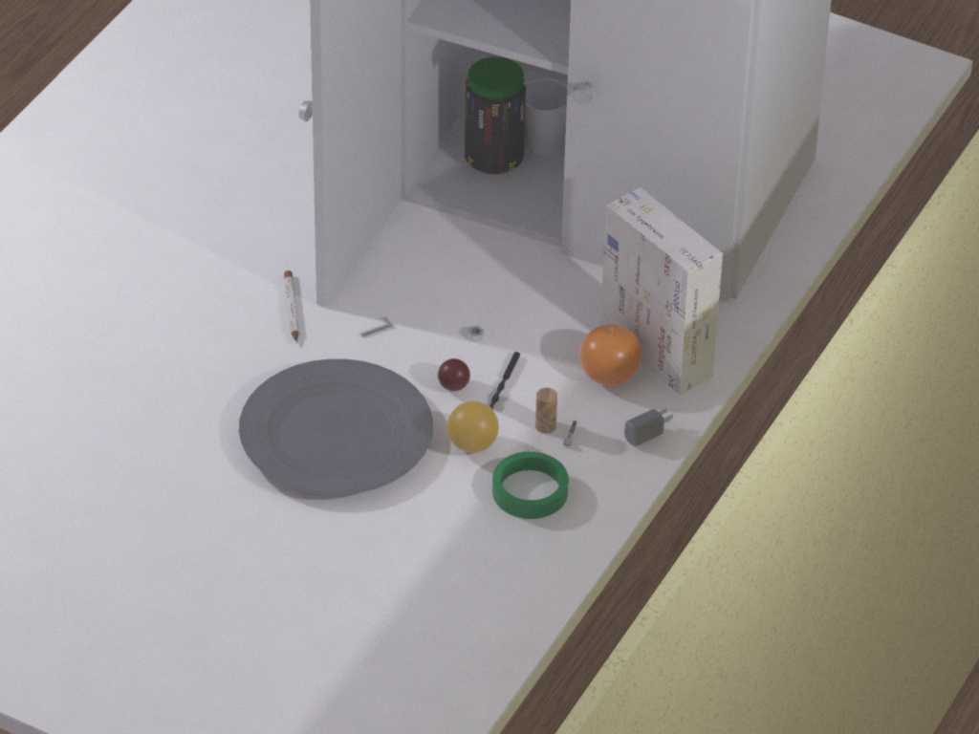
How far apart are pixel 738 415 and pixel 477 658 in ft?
5.676

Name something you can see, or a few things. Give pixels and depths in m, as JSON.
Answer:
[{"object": "cylinder", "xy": [546, 410], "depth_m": 4.805}, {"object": "ball", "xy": [453, 375], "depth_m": 4.858}]

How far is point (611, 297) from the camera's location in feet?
16.140

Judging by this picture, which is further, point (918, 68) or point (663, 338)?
point (918, 68)

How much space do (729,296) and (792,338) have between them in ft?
4.386

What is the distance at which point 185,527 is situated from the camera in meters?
4.704

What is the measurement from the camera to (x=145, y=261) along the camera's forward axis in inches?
199.19

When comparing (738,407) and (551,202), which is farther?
(738,407)

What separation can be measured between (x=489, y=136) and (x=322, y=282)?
338mm

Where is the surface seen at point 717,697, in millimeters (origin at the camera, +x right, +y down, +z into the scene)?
(272, 395, 4498)

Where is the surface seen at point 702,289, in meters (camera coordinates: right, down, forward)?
(0.270, -0.099, 4.781)

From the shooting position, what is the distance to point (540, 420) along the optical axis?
15.813 ft

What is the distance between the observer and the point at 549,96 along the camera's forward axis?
520.9 cm

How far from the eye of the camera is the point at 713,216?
16.152 ft

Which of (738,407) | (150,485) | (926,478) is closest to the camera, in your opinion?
(150,485)

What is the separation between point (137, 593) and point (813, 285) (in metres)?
1.045

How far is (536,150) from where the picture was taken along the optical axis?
5.209m

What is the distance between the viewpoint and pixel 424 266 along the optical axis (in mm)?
5062
